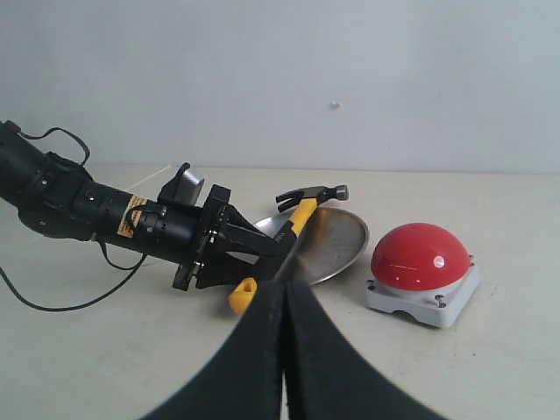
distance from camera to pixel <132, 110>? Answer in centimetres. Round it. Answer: 105 cm.
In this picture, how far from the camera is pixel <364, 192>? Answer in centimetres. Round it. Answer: 69 cm.
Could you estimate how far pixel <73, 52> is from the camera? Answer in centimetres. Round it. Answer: 106 cm.
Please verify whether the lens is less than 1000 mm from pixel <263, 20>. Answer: Yep.
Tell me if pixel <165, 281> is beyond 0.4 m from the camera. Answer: Yep.
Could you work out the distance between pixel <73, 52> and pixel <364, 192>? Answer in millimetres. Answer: 828 mm.
